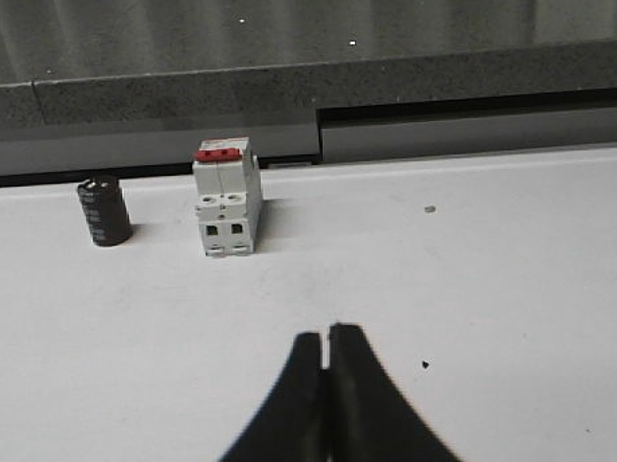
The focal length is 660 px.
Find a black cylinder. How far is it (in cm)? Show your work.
Location: (101, 195)
Edge pixels: (95, 176), (114, 244)
Size in pixels = sqrt((114 - 95)^2 + (244 - 176)^2) = 71 px
Physical size: about 5.3 cm
Distance from the camera = focal length * physical size / size in pixels = 660 * 5.3 / 71 = 49.3 cm
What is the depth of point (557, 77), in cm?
53.0
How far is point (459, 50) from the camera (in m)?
0.53
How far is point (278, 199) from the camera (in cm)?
53.9
